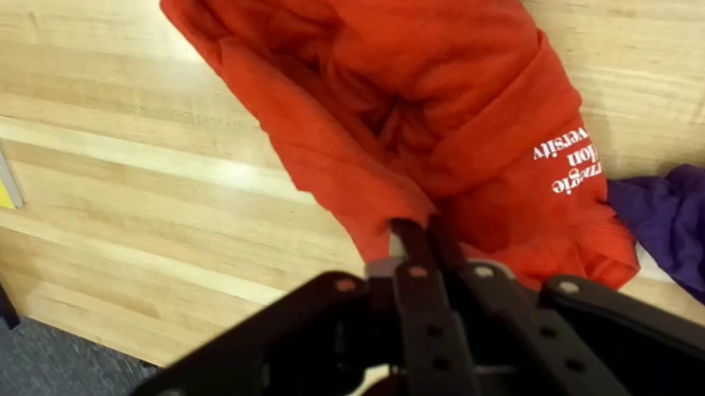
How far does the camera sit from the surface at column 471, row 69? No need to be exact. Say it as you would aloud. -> Ten inches
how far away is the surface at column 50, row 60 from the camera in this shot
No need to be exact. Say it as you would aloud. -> Sixteen inches
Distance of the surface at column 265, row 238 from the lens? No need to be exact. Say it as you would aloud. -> Seventeen inches
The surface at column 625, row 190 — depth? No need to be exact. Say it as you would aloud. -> Eleven inches
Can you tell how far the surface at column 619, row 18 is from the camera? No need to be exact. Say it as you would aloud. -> Ten inches
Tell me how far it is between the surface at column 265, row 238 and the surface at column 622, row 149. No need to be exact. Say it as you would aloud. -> Eleven inches
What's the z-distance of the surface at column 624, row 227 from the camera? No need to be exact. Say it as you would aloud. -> Eleven inches
